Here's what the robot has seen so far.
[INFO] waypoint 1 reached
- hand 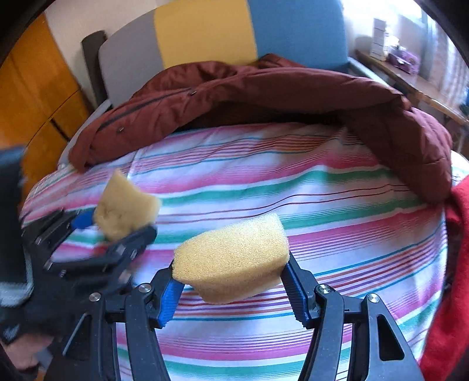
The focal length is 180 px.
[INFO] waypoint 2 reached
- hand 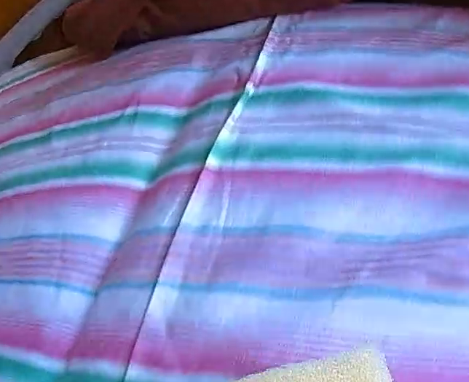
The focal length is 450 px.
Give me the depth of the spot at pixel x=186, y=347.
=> 17.7 cm
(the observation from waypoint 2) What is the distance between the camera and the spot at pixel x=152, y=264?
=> 21.2 cm
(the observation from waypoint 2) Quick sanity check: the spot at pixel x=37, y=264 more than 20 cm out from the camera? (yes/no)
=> yes
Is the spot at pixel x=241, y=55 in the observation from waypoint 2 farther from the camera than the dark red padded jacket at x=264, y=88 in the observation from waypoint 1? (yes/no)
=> yes
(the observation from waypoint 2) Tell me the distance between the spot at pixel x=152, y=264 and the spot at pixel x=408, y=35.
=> 22.3 cm
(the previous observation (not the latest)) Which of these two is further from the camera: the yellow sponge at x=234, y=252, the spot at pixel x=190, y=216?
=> the spot at pixel x=190, y=216
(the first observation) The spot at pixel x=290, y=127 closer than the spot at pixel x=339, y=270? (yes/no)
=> no
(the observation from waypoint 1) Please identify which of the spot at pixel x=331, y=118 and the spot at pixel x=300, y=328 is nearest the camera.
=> the spot at pixel x=300, y=328
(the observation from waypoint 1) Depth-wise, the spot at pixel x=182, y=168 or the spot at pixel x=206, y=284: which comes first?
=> the spot at pixel x=206, y=284
